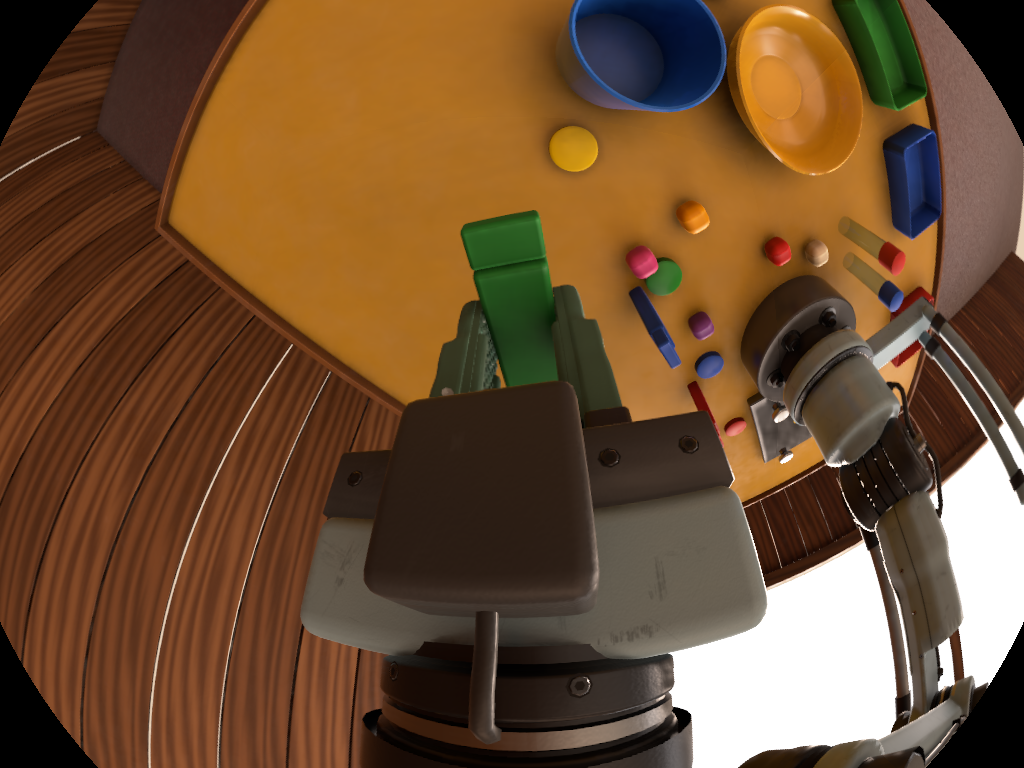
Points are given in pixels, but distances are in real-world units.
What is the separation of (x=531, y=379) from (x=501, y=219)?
3.04 inches

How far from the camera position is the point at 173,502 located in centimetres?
51.0

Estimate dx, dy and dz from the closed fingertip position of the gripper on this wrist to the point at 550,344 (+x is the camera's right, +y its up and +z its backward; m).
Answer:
(0.012, -0.013, 0.007)

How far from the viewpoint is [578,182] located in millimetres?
229

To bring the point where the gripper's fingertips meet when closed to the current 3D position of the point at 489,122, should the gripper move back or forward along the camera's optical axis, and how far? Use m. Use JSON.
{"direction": "forward", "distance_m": 0.042}

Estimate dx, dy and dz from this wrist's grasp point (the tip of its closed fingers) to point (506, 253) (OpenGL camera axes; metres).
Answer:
(-0.007, 0.018, 0.034)

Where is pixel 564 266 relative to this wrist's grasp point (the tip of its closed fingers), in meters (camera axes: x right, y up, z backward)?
(0.040, 0.072, -0.127)

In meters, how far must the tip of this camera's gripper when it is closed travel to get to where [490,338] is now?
0.02

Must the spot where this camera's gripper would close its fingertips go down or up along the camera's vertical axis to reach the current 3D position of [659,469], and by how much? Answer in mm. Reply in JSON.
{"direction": "down", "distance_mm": 48}

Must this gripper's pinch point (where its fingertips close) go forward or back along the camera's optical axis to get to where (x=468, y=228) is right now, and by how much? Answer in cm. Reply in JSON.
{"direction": "back", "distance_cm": 4.0}

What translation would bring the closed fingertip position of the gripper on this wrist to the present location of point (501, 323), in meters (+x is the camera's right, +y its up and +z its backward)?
(-0.010, -0.005, 0.014)

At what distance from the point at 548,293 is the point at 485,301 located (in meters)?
0.03

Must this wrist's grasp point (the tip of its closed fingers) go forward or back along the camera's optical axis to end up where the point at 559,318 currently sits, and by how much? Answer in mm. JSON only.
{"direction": "back", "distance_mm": 31}

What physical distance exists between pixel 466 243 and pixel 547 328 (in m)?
0.05

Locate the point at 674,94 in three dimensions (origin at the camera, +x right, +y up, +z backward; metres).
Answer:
(0.100, 0.179, -0.139)

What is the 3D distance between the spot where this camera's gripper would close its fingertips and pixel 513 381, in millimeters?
31

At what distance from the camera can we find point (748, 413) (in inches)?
16.53

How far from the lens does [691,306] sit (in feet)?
1.00

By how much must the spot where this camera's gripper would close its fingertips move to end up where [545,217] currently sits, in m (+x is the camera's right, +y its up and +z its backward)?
(0.022, 0.104, -0.096)

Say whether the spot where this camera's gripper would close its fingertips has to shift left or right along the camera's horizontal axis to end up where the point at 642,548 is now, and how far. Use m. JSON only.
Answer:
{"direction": "right", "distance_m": 0.018}
